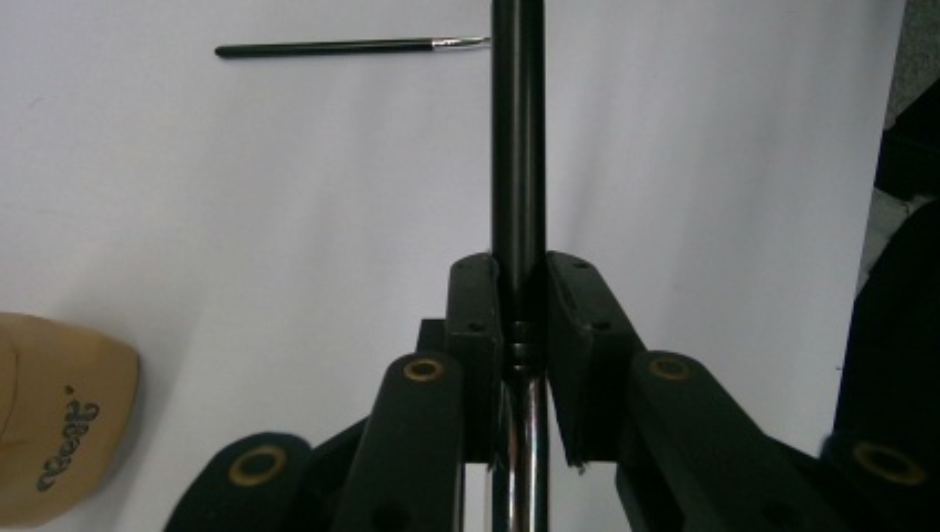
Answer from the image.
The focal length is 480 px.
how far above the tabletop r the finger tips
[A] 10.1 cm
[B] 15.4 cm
[A] 10.1 cm
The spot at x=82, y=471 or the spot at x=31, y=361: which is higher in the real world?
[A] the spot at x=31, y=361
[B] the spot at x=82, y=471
[A] the spot at x=31, y=361
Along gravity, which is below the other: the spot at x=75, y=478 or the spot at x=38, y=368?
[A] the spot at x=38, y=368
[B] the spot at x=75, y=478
[B] the spot at x=75, y=478
